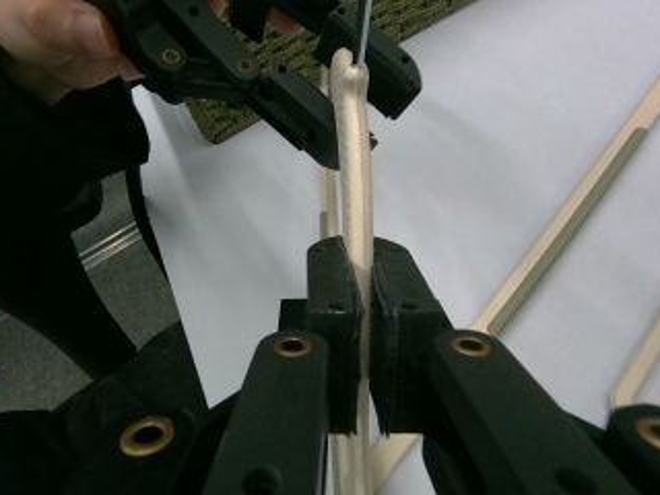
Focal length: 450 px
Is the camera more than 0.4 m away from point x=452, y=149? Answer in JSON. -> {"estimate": false}
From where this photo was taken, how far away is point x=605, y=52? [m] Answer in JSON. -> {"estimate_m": 0.302}
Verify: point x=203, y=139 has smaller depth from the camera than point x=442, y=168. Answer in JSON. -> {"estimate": false}
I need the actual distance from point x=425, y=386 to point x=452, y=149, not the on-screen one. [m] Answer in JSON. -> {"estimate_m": 0.230}
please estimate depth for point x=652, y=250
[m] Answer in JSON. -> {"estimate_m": 0.208}
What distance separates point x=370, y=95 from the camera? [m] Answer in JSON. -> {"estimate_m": 0.170}
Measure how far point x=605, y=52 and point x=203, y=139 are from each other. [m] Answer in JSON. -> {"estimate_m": 0.299}
